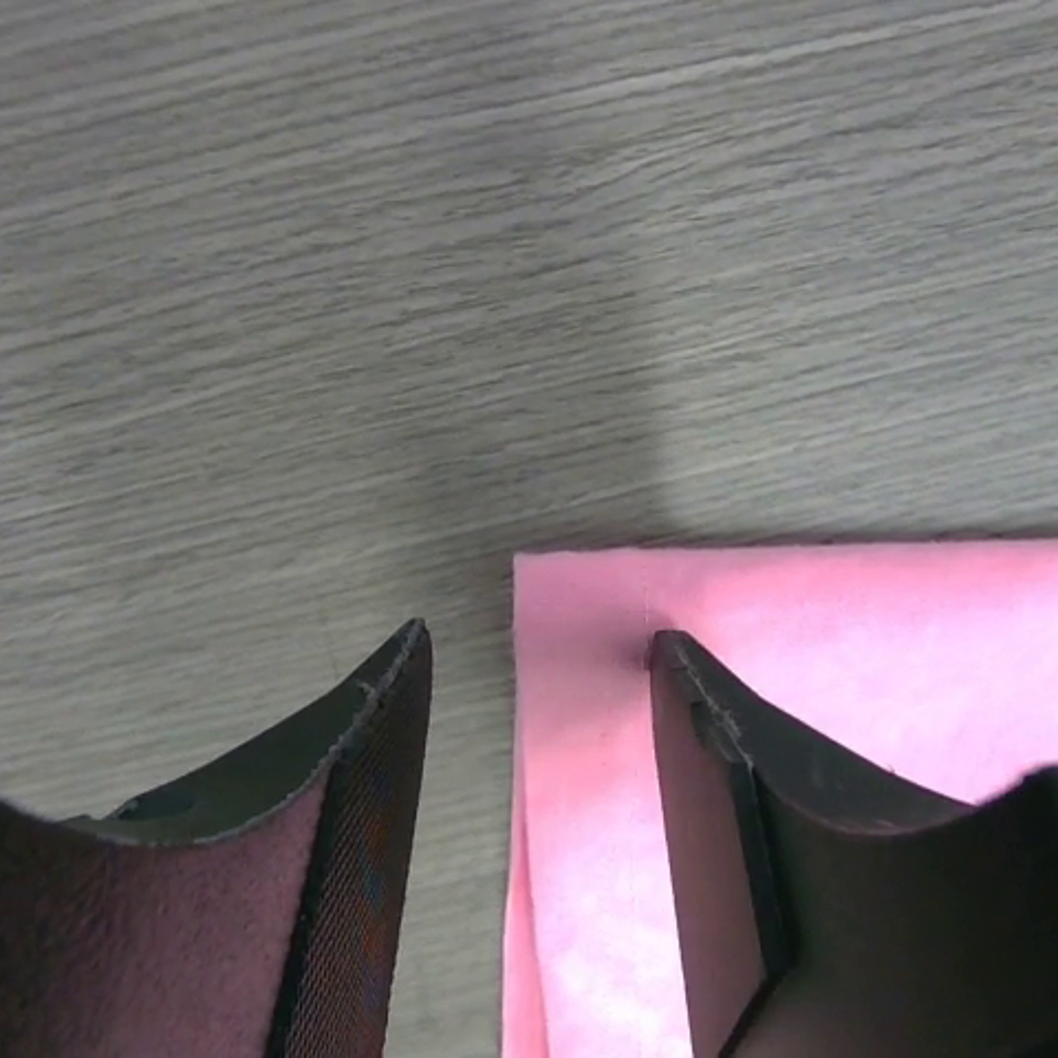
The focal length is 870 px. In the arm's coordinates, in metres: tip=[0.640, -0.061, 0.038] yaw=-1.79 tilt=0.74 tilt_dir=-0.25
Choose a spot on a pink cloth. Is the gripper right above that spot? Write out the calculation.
Pink cloth: pixel (964, 662)
Where the gripper would land: (545, 615)
Error right in the image ≈ 0.082 m
Error up in the image ≈ -0.009 m
Image right, in the arm's axes = (cos(yaw), sin(yaw)) = (cos(-1.79), sin(-1.79)) = (-0.217, -0.976)
Image up, in the arm's axes = (-sin(yaw), cos(yaw)) = (0.976, -0.217)
Move = error right · image right + error up · image up = 0.082 · (-0.217, -0.976) + (-0.009) · (0.976, -0.217) = (-0.027, -0.078) m
Goal = tip + move = (0.640, -0.061) + (-0.027, -0.078) = (0.613, -0.139) m
Distance to move = √((-0.027)² + (-0.078)²) = 0.083 m
Lined up (within 0.02 m)? 0.083 ≥ 0.02, so no
